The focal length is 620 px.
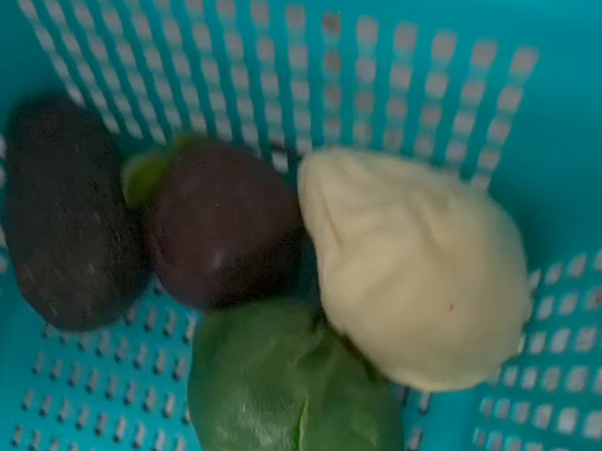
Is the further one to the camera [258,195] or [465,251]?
[258,195]

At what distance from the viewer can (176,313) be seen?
254mm

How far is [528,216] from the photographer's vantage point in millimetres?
212

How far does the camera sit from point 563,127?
7.30 inches

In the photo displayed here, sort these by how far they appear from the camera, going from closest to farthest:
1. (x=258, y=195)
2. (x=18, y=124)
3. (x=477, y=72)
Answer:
(x=477, y=72), (x=258, y=195), (x=18, y=124)

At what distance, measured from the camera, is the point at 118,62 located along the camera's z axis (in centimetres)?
22.7

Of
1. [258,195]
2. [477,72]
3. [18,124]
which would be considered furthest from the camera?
[18,124]

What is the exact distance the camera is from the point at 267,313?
19.9 centimetres

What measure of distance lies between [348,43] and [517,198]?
74 millimetres

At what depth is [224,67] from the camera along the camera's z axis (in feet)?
0.698

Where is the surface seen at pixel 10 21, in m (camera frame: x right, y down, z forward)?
(-0.099, -0.063, 0.218)

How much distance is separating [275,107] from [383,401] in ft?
0.327

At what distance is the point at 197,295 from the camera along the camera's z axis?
8.34 inches

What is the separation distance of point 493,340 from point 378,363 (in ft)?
0.118

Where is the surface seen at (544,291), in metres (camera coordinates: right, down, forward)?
(0.076, 0.021, 0.198)

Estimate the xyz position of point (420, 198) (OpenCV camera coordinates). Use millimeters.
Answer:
(36, -6, 196)

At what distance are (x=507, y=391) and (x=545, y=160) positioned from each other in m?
0.069

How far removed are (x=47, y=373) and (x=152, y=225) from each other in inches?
3.52

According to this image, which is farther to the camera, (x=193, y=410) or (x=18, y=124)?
(x=18, y=124)

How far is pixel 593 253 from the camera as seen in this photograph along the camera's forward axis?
0.177 metres

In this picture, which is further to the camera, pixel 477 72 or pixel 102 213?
pixel 102 213

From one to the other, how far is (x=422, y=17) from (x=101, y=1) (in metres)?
0.100

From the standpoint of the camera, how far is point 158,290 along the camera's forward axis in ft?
0.852
